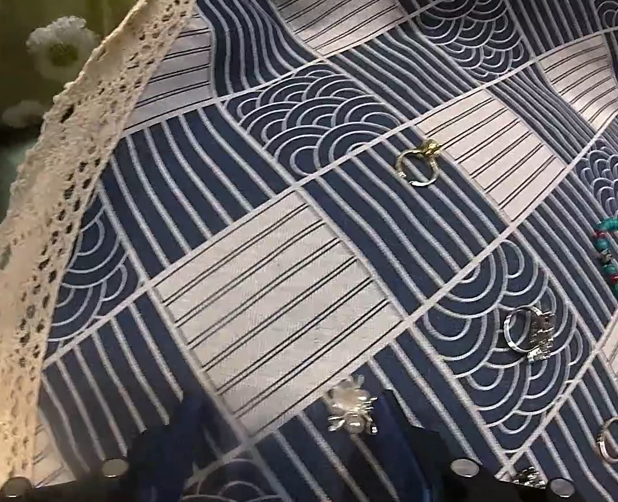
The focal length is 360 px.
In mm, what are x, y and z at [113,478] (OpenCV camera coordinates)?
(-45, 51, 60)

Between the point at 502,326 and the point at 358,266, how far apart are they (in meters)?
0.066

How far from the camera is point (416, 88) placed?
0.191 meters

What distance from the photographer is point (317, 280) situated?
13.7cm

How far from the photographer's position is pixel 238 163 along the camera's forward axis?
0.534 feet

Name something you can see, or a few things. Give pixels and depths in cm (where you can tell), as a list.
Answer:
- gold ring [420, 162]
- pearl brooch [352, 409]: 11.7 cm
- plain ring [617, 438]
- silver ornate ring [529, 332]

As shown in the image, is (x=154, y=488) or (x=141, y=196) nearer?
(x=154, y=488)

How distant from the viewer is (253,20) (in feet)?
0.592

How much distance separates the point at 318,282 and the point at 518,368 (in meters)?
0.091

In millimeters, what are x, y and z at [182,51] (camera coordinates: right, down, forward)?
(-59, -101, 149)

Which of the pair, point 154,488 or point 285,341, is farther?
point 285,341

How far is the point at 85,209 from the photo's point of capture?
135 millimetres

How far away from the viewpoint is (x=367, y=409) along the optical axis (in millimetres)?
116

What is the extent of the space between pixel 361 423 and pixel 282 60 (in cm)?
20.3

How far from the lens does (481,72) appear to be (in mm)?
204

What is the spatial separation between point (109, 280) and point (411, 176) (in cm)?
14.3

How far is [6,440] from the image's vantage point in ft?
0.312

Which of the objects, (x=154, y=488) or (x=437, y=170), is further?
(x=437, y=170)
